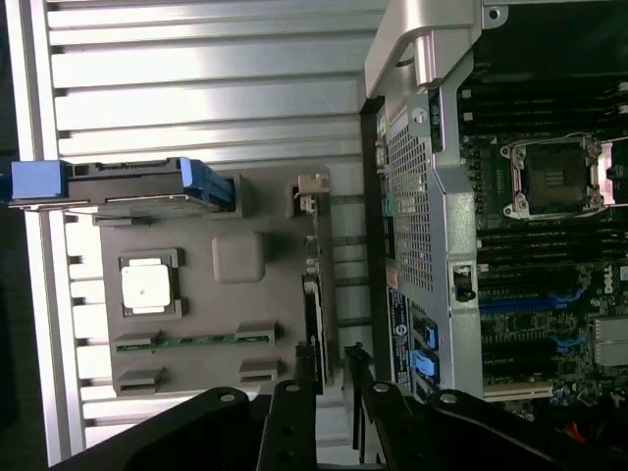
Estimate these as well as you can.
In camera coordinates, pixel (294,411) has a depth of 9.2 centimeters.
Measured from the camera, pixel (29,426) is 128.0 centimeters away.
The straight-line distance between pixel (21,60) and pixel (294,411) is 44.1 centimeters.
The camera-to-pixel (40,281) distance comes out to 37.0 centimeters.
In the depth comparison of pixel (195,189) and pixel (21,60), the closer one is pixel (195,189).
